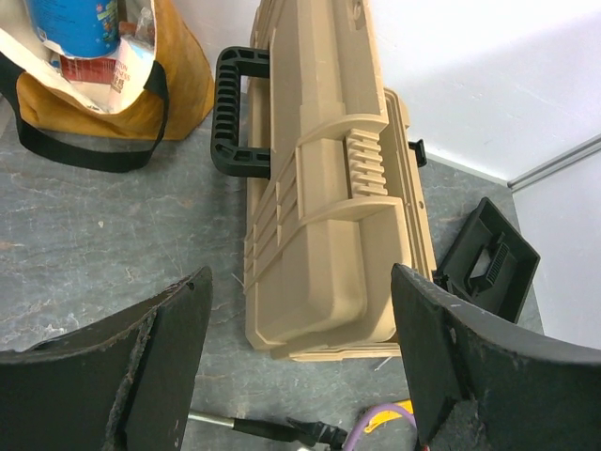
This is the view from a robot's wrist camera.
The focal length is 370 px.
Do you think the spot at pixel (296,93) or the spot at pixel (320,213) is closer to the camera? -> the spot at pixel (320,213)
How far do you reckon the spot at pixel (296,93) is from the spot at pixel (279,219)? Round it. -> 9 cm
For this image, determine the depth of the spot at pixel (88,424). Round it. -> 7 cm
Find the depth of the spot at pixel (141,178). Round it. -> 57 cm
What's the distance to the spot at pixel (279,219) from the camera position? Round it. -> 27 cm
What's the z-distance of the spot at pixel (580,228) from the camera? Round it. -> 88 cm
